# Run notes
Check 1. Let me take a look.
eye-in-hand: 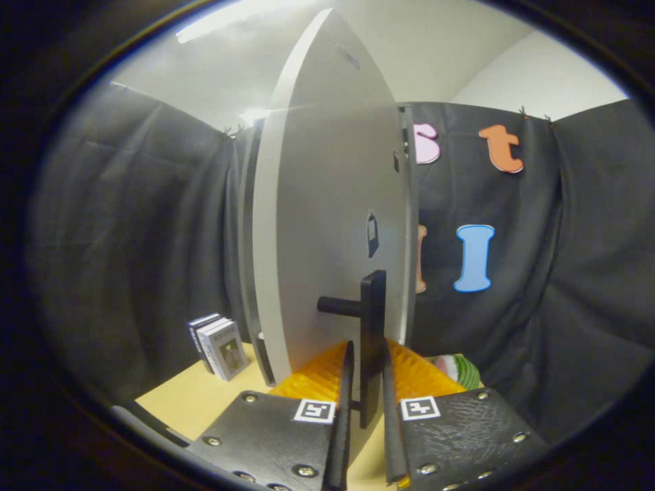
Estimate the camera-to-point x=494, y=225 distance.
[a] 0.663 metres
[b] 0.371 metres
[a] 0.663 metres
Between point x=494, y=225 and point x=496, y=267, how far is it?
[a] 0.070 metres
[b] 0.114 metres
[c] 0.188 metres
[c] 0.188 metres
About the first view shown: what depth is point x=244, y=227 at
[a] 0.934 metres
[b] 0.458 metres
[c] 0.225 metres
[b] 0.458 metres
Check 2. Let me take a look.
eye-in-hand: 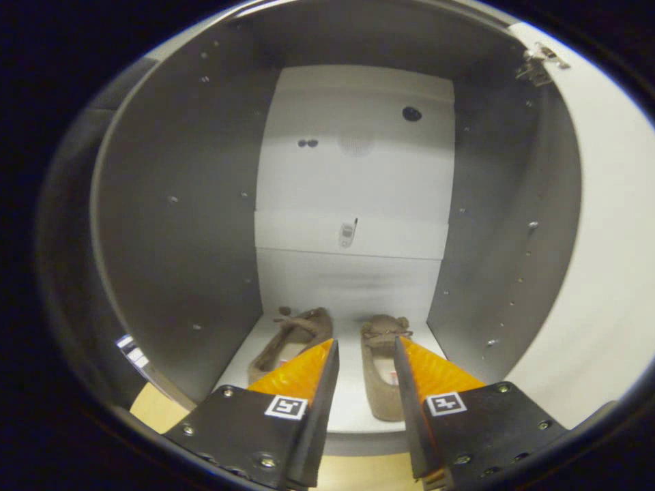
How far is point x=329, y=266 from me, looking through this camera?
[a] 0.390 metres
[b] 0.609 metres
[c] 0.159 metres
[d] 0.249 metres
[a] 0.390 metres
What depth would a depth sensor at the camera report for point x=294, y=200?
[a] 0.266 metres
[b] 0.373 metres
[b] 0.373 metres
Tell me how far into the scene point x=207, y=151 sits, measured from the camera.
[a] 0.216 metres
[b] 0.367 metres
[a] 0.216 metres
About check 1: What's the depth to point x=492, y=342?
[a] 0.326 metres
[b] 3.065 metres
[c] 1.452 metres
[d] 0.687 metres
[d] 0.687 metres
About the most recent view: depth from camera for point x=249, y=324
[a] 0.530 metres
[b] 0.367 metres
[b] 0.367 metres
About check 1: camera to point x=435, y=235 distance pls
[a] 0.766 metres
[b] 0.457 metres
[a] 0.766 metres
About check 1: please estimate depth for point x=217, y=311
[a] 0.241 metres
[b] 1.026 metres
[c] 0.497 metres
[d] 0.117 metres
[b] 1.026 metres
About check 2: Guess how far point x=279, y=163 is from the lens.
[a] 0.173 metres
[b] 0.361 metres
[b] 0.361 metres
